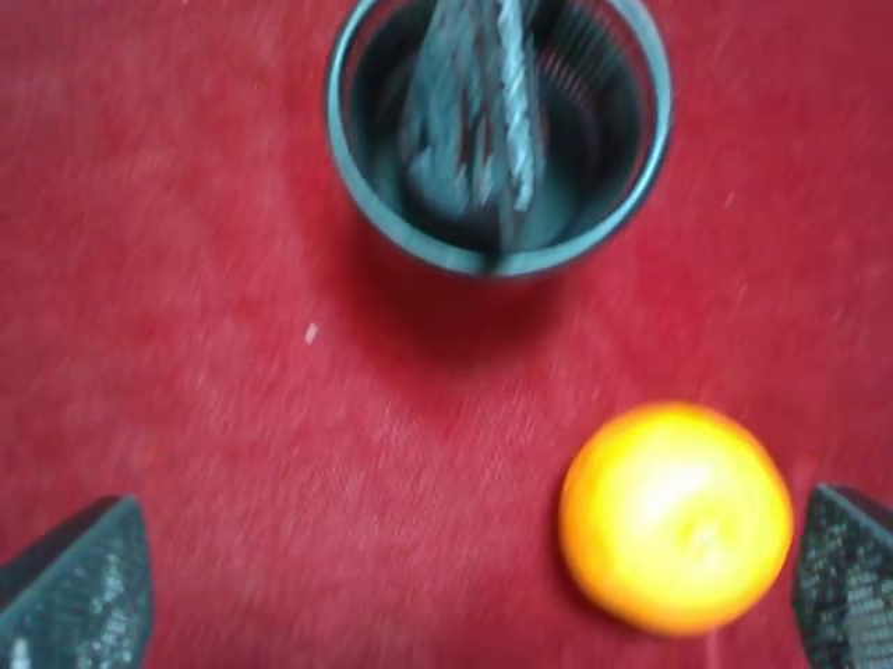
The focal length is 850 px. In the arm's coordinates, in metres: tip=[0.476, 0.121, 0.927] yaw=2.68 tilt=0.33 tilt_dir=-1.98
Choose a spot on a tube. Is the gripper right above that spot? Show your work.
Tube: pixel (475, 110)
Where the gripper would land: (448, 379)
Gap right in the picture ≈ 0.004 m
Gap up in the picture ≈ 0.077 m
Picture right, in the arm's axes = (cos(yaw), sin(yaw)) = (cos(2.68), sin(2.68)) = (-0.895, 0.445)
Picture up, in the arm's axes = (-sin(yaw), cos(yaw)) = (-0.445, -0.895)
Move = gap right * picture right + gap up * picture up = 0.004 * (-0.895, 0.445) + 0.077 * (-0.445, -0.895) = (-0.038, -0.067) m
Goal = tip + move = (0.476, 0.121) + (-0.038, -0.067) = (0.438, 0.054) m
Distance to move = sqrt((-0.038)^2 + (-0.067)^2) = 0.077 m
Lined up (within 0.02 m)? 0.077 >= 0.02, so no
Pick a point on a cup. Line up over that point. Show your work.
Cup: pixel (342, 138)
Where the gripper would land: (448, 379)
Gap right in the picture ≈ -0.028 m
Gap up in the picture ≈ 0.073 m
Picture right, in the arm's axes = (cos(yaw), sin(yaw)) = (cos(2.68), sin(2.68)) = (-0.895, 0.445)
Picture up, in the arm's axes = (-sin(yaw), cos(yaw)) = (-0.445, -0.895)
Move = gap right * picture right + gap up * picture up = -0.028 * (-0.895, 0.445) + 0.073 * (-0.445, -0.895) = (-0.007, -0.078) m
Goal = tip + move = (0.476, 0.121) + (-0.007, -0.078) = (0.469, 0.043) m
Distance to move = sqrt((-0.007)^2 + (-0.078)^2) = 0.078 m
Lined up to begin with (within 0.02 m)? 0.078 >= 0.02, so no
